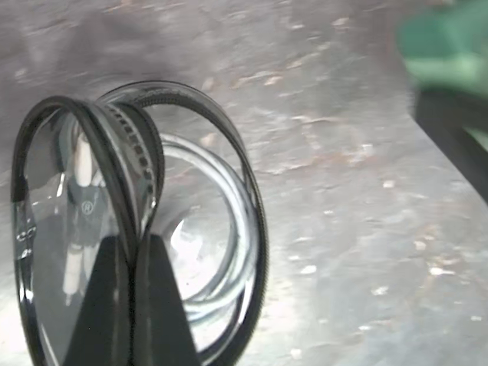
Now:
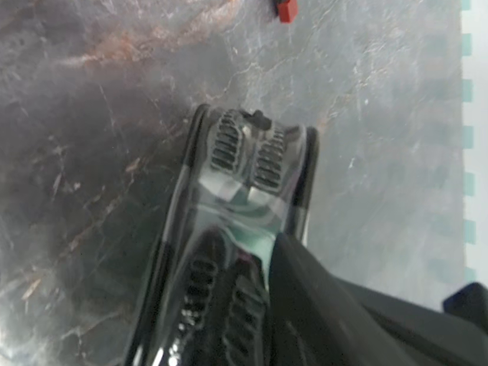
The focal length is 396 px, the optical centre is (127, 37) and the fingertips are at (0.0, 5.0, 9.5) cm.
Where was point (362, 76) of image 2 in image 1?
out of view
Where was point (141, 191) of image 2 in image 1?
[348, 41]
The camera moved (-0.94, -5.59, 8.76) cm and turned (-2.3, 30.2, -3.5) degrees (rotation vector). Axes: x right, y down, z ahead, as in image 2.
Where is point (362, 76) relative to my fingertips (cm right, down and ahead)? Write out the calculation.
Match in image 1: out of view, so can't triangulate
Estimated depth ~ 29.0 cm
Right of the camera ~ 17.2 cm
Down from the camera ~ 2.7 cm
Offset = (right, down, depth) - fingertips = (17.2, 2.7, 29.0) - (0.0, 5.0, 9.5) = (17.2, -2.3, 19.5) cm
Would the fingertips close on that exact spot? no
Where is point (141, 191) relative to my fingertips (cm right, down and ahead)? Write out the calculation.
Match in image 1: (348, 41)
Lens distortion: small
Corrected for the turn = (348, 41) rotated by (2.3, -30.2, 3.5) degrees = (120, 31)
Shift in y = 31 - 191 = -160 px
Pixels from centre = 31 - 37 = -6 px
Depth = (focal length * move down - pixels from centre * move ahead) / shift = (396 * (-5.59) - (-6) * 8.76) / (-160) = (-2213.64 - (-52.56)) / (-160) = -2161.08 / (-160) = 13.5 cm
Right of the camera ~ 0.5 cm
Down from the camera ~ 4.9 cm
Offset = (right, down, depth) - fingertips = (0.5, 4.9, 13.5) - (0.0, 5.0, 9.5) = (0.5, -0.1, 4.0) cm
Would the fingertips close on that exact spot? no
